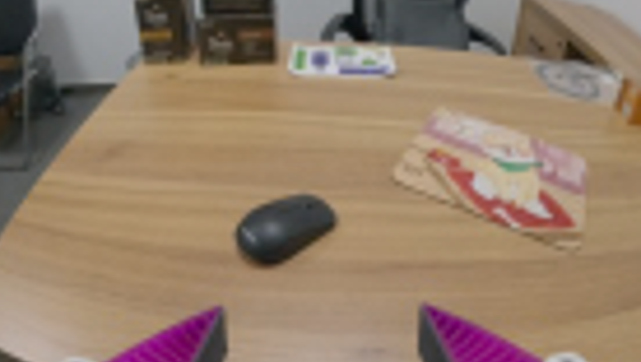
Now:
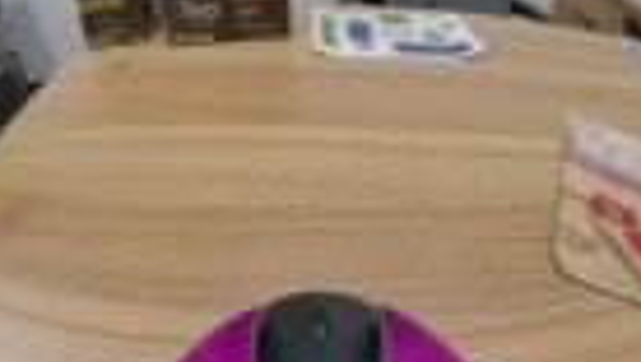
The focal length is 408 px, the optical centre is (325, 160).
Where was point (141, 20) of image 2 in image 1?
[182, 47]
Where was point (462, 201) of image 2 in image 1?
[349, 148]
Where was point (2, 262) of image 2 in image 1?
[109, 171]
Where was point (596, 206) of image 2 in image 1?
[432, 155]
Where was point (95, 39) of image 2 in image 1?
[150, 57]
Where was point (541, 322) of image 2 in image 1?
[375, 198]
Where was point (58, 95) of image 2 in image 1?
[132, 91]
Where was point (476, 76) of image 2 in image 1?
[386, 87]
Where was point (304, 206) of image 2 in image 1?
[270, 146]
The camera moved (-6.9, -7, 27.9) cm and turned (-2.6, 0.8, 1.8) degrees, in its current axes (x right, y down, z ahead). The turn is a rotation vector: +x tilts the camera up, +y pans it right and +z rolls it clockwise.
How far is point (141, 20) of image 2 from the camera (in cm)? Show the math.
Match in image 1: (182, 47)
Lens distortion: too large to triangulate
Estimated depth ≈ 44.2 cm
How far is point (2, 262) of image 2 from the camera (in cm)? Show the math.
Match in image 1: (109, 171)
Lens distortion: too large to triangulate
Estimated depth ≈ 20.9 cm
